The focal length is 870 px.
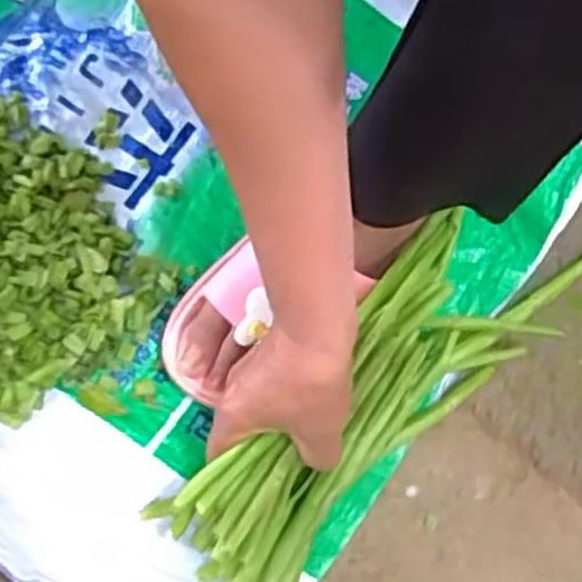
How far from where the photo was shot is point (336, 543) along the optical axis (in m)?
0.538

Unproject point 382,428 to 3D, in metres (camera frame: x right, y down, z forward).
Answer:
(0.056, 0.085, 0.534)

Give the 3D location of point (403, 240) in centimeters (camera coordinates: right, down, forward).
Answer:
(7.1, -3.2, 55.9)

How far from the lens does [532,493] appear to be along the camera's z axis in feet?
1.848

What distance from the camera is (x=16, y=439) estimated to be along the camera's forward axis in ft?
1.769

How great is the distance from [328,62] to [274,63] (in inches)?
1.02

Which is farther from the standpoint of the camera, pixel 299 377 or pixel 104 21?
pixel 104 21

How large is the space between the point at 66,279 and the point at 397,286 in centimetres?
20.9

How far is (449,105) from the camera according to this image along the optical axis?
37.7 centimetres

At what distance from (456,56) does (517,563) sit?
33.4cm

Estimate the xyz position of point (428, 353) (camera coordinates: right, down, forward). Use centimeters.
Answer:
(8.6, 3.9, 54.4)

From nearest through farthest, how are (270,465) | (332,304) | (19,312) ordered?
(332,304) → (270,465) → (19,312)

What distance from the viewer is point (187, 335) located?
540mm

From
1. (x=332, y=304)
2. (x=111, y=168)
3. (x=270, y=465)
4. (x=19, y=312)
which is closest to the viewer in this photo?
(x=332, y=304)

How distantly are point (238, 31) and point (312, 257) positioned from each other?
0.115 m

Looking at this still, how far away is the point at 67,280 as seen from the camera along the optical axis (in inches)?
21.75

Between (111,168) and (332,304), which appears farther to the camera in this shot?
(111,168)

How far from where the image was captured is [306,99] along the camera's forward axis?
35.9 cm

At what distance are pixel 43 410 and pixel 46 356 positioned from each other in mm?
37

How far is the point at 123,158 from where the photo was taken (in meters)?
0.600

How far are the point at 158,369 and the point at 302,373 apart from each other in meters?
0.151

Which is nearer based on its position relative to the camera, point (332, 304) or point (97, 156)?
point (332, 304)

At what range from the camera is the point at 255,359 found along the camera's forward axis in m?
0.454
